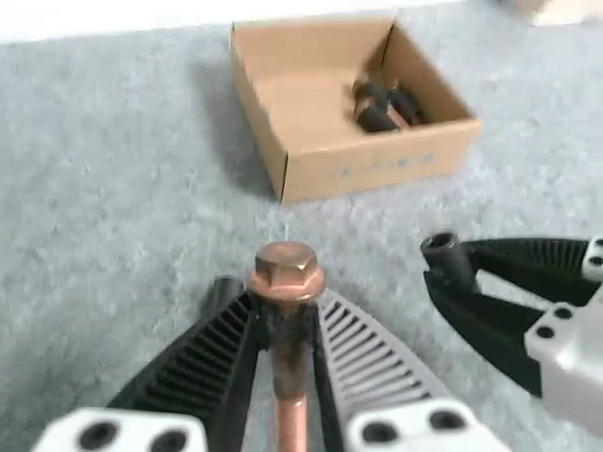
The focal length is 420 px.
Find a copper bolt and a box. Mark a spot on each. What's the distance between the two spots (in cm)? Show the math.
Copper bolt: pixel (287, 277), depth ≈ 11.3 cm
Box: pixel (296, 66), depth ≈ 38.9 cm
Offset across the image ≈ 15.9 cm
Depth offset = 38.9 − 11.3 = 27.6 cm
Straight-line distance = √(offset across the image² + depth offset²) = √(15.9² + 27.6²) = 31.9 cm
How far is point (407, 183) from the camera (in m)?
0.334
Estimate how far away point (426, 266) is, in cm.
28.6
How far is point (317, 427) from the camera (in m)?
0.212
